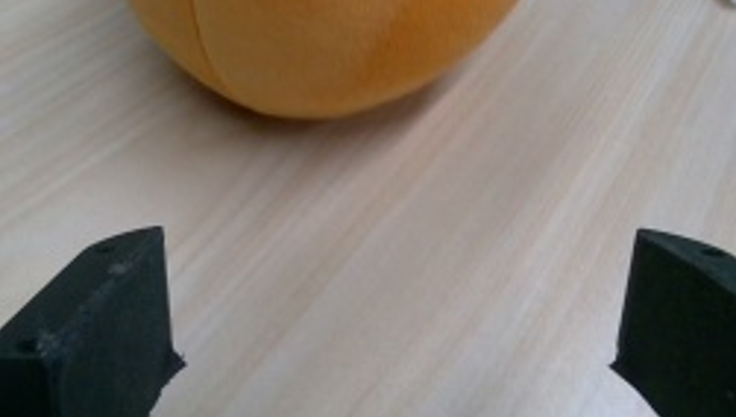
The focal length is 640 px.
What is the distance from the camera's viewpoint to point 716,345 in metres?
0.080

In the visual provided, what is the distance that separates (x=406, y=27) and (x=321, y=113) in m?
0.037

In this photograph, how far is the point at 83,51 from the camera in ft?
0.697

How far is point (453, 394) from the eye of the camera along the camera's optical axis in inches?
6.14

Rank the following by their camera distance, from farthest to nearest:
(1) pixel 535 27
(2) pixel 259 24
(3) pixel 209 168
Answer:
(1) pixel 535 27, (3) pixel 209 168, (2) pixel 259 24

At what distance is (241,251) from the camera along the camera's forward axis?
0.565 feet

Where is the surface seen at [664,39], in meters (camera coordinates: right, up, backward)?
(0.122, 0.070, -0.269)

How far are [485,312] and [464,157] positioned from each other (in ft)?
0.187

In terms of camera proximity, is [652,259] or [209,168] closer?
[652,259]

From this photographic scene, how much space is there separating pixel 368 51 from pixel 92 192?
8.8 centimetres

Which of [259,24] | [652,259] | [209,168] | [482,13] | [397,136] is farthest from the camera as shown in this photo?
[397,136]

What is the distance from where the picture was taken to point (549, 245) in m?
0.191

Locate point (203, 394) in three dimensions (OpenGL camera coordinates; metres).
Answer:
(-0.038, -0.043, -0.146)

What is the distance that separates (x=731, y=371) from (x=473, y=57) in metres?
0.181

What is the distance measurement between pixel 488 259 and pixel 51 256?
11.9cm

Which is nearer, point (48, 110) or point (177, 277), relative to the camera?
point (177, 277)

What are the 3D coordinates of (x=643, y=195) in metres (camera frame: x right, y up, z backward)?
(0.089, 0.004, -0.210)

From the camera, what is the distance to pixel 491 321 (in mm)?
171

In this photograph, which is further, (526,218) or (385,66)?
(526,218)

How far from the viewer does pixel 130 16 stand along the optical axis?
228 mm

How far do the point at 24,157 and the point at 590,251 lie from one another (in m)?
0.169

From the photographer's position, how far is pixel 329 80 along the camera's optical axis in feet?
0.530

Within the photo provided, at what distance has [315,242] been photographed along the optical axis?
0.583 ft
